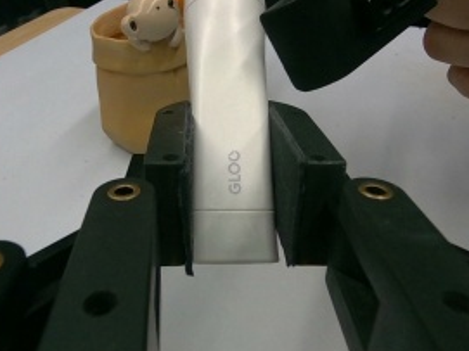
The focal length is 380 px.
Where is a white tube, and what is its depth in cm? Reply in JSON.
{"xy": [229, 116], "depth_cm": 8.6}
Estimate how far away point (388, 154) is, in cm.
22.9
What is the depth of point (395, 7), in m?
0.090
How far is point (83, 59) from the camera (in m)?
0.368
